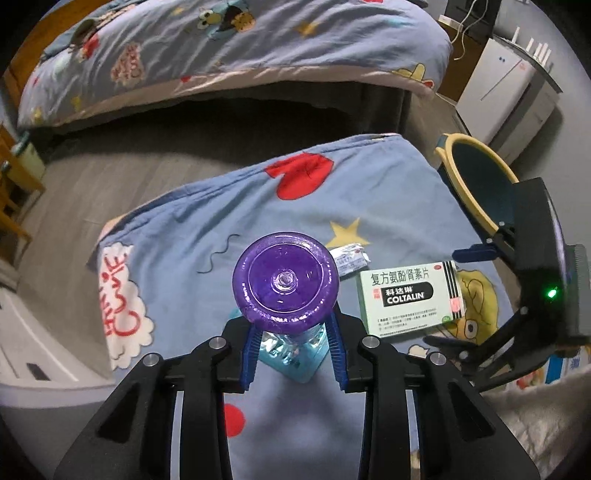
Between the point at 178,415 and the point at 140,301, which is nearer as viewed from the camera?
the point at 178,415

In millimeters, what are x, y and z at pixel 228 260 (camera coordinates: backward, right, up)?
(-235, -72, -17)

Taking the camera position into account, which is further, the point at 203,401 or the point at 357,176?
the point at 357,176

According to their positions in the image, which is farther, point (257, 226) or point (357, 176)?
point (357, 176)

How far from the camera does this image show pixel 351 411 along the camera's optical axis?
17.6 centimetres

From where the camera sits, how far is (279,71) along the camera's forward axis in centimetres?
37.0

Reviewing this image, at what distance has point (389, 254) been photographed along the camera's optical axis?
25.0 centimetres

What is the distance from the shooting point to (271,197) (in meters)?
0.264

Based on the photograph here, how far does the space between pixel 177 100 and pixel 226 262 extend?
0.580 meters

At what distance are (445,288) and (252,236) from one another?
0.227 metres

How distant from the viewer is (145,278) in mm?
211

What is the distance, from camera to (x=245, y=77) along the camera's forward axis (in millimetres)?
396

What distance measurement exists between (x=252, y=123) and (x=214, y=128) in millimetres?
130

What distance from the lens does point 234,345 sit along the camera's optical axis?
0.257 ft

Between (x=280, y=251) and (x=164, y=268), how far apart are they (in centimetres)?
19.7

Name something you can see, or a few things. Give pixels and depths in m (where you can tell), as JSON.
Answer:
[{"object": "blue cartoon cloth", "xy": [207, 229], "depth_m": 0.244}, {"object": "white cabinet", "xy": [506, 92]}, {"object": "bed", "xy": [221, 55], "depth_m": 0.370}, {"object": "purple bottle", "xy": [286, 284], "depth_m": 0.082}]

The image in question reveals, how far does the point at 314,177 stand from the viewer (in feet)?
0.933

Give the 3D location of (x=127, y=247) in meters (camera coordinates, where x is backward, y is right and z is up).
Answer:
(-0.223, -0.205, -0.004)
